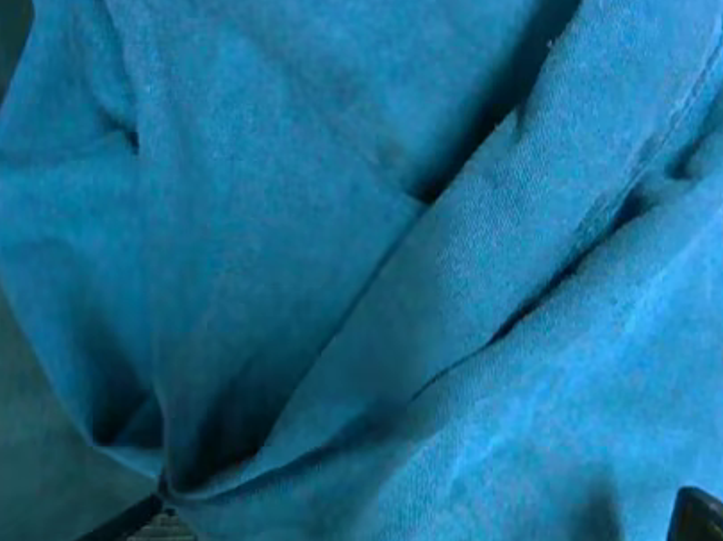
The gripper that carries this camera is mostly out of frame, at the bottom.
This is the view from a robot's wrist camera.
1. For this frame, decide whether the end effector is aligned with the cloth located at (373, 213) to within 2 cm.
no
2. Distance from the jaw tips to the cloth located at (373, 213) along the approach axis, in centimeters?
4
